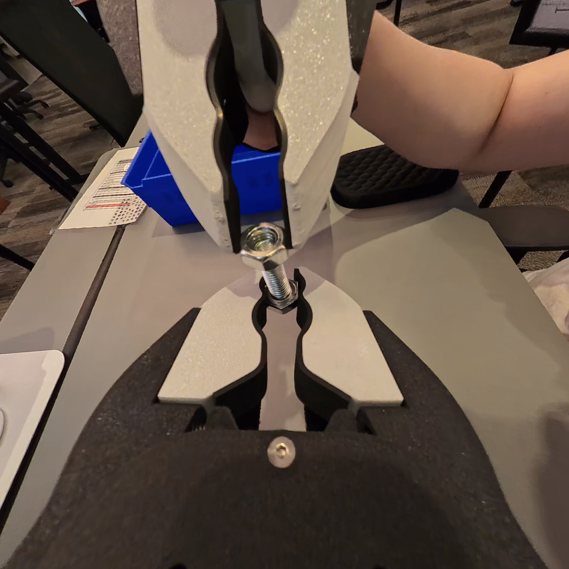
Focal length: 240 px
does the spot at x=418, y=243 sit closer to the lens than the spot at x=209, y=145 does
Reply YES or NO.
NO
does the spot at x=498, y=491 sit closer to the lens than the spot at x=142, y=294 does
Reply YES or NO.
YES
does the spot at x=486, y=363 sit closer to the lens than the spot at x=129, y=391 does
Reply YES or NO.
NO
Find the depth of the spot at x=555, y=373. Report lengths in mm. Tell me briefly.
220 millimeters or so.
